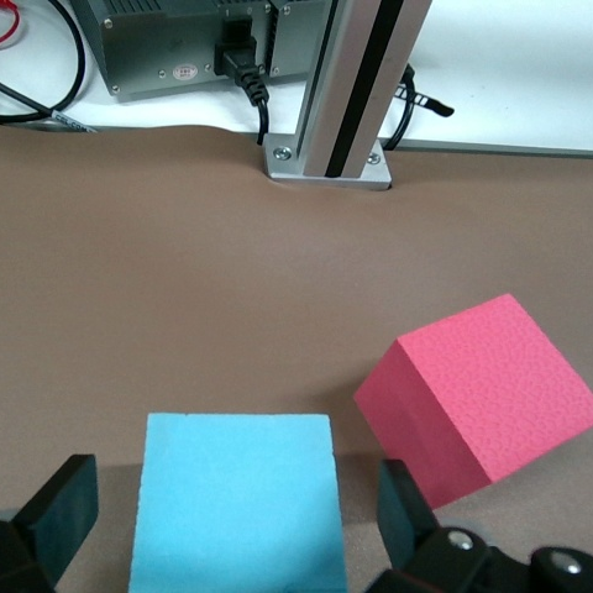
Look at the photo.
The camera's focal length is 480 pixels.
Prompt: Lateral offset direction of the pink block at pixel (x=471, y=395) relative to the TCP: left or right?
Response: right

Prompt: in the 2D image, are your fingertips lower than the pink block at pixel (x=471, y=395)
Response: yes

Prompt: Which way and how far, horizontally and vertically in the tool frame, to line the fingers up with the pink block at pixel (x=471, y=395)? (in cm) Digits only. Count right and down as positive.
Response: [8.4, -2.7]

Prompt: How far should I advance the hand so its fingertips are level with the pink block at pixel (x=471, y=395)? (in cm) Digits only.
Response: 1.2

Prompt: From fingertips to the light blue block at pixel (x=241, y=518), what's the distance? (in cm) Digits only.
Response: 2.3

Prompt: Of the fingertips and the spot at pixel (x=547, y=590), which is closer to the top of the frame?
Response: the fingertips

